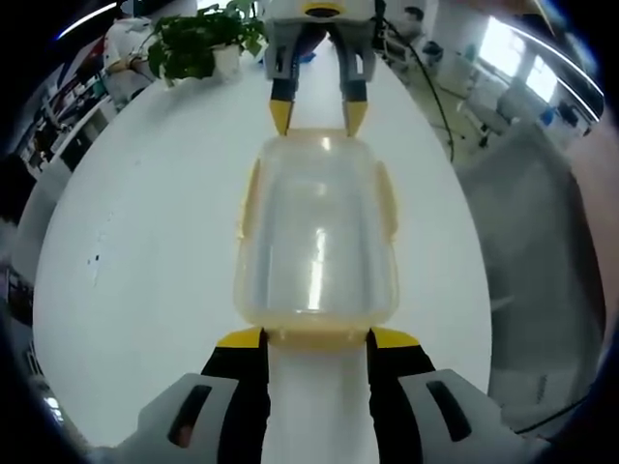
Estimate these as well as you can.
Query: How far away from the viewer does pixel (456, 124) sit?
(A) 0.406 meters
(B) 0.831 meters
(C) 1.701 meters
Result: C
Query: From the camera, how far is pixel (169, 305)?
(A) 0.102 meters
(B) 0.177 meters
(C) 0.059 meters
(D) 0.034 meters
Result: B
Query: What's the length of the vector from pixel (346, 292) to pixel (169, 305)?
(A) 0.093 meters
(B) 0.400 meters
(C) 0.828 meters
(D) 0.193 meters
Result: D
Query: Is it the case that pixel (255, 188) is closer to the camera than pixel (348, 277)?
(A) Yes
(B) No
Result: B
